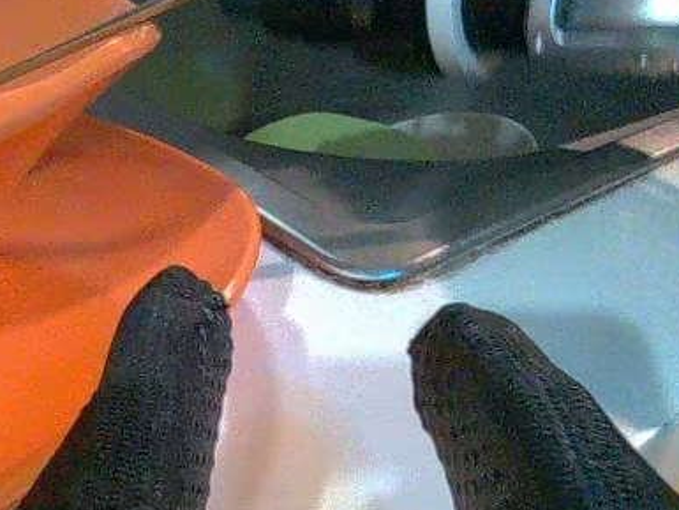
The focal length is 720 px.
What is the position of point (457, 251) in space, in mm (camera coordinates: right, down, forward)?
(34, 0, 215)

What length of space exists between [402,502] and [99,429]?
94mm

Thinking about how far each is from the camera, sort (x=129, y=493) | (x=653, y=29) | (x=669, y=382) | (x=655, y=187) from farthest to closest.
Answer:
(x=655, y=187) → (x=653, y=29) → (x=669, y=382) → (x=129, y=493)

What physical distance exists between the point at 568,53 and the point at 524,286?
0.079 metres

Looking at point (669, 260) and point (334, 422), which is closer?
point (334, 422)

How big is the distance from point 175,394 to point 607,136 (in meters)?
0.258

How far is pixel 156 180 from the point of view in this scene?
199 millimetres

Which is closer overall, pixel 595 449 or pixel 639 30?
pixel 595 449

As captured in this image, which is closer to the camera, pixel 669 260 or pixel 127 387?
pixel 127 387

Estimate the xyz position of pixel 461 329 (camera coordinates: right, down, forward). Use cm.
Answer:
(1.5, 1.0, 9.1)

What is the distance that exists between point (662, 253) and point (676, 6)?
2.90 inches

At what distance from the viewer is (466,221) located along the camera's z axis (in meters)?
0.231

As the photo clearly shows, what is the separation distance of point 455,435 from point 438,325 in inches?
0.59

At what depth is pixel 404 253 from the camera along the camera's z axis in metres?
0.209

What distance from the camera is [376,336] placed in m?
0.185

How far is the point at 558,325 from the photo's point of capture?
0.657ft

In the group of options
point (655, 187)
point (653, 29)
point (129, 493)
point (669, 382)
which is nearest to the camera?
point (129, 493)

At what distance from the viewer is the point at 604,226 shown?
246mm

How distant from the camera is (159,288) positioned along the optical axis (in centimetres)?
9.1

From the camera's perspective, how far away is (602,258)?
9.06 inches

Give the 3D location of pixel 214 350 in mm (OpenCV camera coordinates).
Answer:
(-16, 12, 87)

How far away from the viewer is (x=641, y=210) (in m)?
0.257

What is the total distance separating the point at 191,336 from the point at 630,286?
172 millimetres
